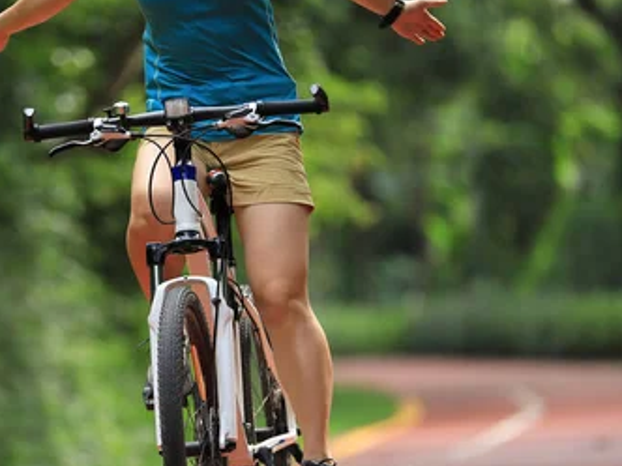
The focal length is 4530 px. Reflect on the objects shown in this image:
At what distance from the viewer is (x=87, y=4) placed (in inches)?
1504

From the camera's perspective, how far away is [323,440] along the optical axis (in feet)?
49.5

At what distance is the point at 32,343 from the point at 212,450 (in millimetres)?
20851

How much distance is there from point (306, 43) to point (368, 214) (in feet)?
69.8

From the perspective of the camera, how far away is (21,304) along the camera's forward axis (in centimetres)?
3493

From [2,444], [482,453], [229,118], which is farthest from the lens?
[482,453]

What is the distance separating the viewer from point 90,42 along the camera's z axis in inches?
1725

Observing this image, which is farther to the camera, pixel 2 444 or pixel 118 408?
pixel 118 408

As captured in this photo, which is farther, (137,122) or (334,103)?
(334,103)

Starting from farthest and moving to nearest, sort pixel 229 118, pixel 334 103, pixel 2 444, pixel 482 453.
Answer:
1. pixel 334 103
2. pixel 482 453
3. pixel 2 444
4. pixel 229 118

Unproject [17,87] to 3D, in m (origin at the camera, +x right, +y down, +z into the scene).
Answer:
(-2.12, -1.06, 32.78)

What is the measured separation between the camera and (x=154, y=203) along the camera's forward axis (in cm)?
1450

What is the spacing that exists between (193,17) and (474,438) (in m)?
36.8

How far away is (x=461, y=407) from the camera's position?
231ft

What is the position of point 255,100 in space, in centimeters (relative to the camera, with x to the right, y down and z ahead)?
(-18, -43, 1453)

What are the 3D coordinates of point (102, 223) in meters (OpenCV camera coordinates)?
(-2.31, -0.10, 50.03)

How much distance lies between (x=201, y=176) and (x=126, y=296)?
3705 centimetres

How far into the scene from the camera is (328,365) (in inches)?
602

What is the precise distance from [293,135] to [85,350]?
2378 cm

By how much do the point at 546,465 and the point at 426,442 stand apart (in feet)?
44.2

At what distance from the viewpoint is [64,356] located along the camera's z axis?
36835mm

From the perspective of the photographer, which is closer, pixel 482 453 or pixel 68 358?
pixel 68 358

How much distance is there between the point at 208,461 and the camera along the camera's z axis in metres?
14.3
